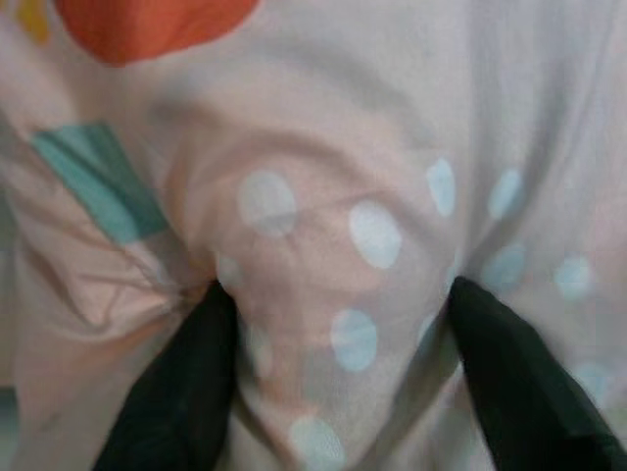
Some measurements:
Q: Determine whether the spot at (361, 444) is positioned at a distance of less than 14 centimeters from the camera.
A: yes
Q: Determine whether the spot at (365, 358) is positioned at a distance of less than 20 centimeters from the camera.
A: yes
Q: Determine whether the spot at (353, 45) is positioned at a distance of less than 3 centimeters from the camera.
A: no
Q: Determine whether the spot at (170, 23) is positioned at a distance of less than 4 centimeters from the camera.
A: no
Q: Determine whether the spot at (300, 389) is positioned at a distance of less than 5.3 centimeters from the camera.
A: no
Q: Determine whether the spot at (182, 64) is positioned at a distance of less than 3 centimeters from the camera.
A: no
